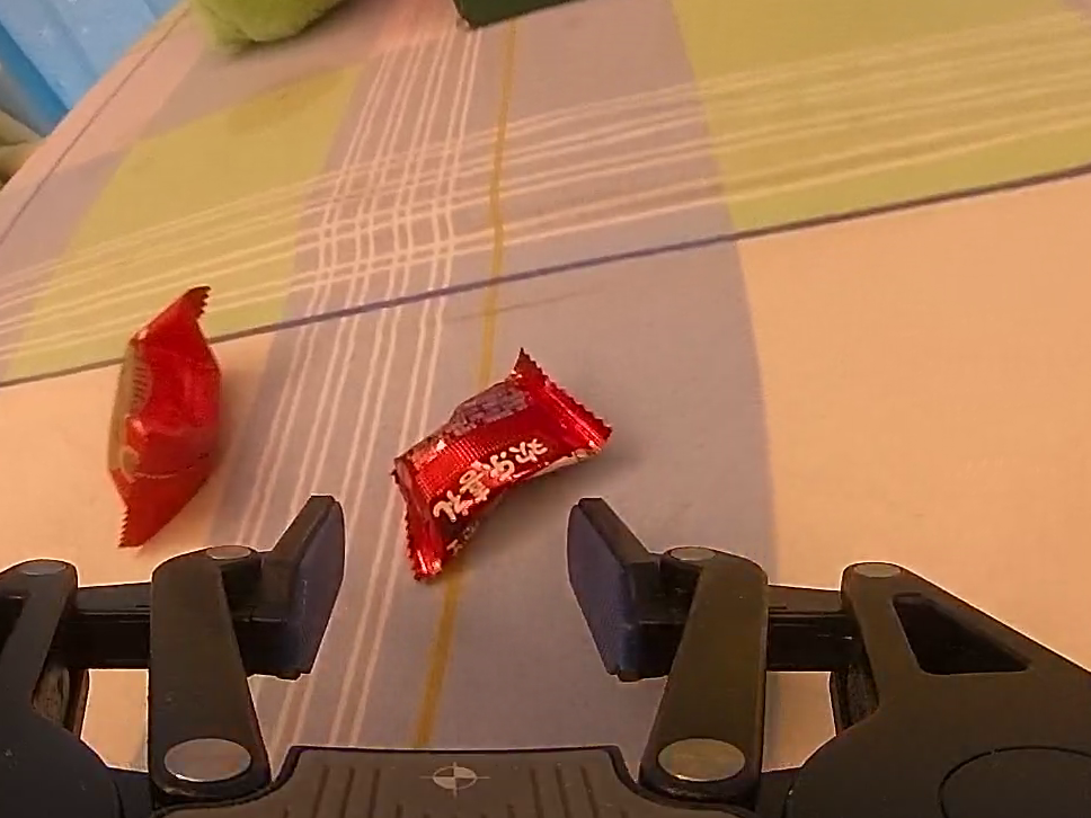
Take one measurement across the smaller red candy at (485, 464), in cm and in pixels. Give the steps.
True span ~ 5.0 cm
Edge pixels: (405, 535), (569, 393)
Span in pixels = sqrt((569 - 405)**2 + (535 - 393)**2) = 217 px
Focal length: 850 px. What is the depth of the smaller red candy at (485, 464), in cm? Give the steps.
Distance from the camera = focal length * true span / span in pixels = 850 * 5.0 / 217 = 19.6 cm
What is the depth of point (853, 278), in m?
0.20
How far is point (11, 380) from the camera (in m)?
0.33
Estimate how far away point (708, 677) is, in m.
0.07
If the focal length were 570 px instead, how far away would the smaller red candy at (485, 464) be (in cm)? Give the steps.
Distance from the camera = focal length * true span / span in pixels = 570 * 5.0 / 217 = 13.1 cm
